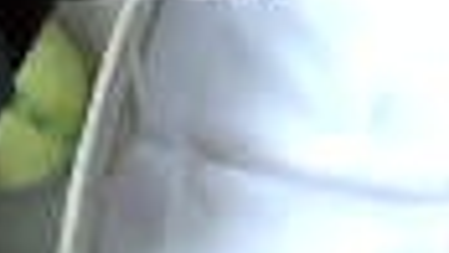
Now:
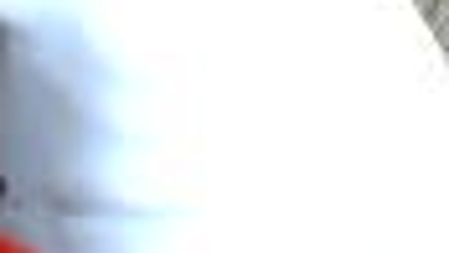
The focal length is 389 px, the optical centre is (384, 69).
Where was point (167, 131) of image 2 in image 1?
[335, 99]
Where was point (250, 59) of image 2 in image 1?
[427, 47]
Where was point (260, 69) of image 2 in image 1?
[434, 60]
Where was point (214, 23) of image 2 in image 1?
[404, 1]
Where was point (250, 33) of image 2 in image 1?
[433, 21]
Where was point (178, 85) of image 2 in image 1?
[357, 54]
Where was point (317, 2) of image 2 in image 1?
out of view
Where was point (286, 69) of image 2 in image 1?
out of view
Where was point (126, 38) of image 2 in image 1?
out of view
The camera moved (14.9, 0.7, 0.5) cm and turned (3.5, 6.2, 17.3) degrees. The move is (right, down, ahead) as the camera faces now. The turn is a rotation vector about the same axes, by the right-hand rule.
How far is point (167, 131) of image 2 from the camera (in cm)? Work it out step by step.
In image 1: (335, 99)
Lens distortion: too large to triangulate
Estimated depth ≈ 36.6 cm
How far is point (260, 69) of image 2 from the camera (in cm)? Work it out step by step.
In image 1: (434, 60)
Lens distortion: small
Without the rotation = (434, 60) rotated by (-3.5, -6.2, -17.3) degrees = (391, 75)
Parallax in x = 391 − 260 = 131 px
Pixels from centre = 391 − 384 = 7 px
Depth = (focal length × move right − pixels from centre × move ahead) ÷ parallax = (389 × 14.9 − 7 × 0.5) ÷ 131 = (5796.1 − 3.5) ÷ 131 = 5792.6 ÷ 131 = 44.2 cm
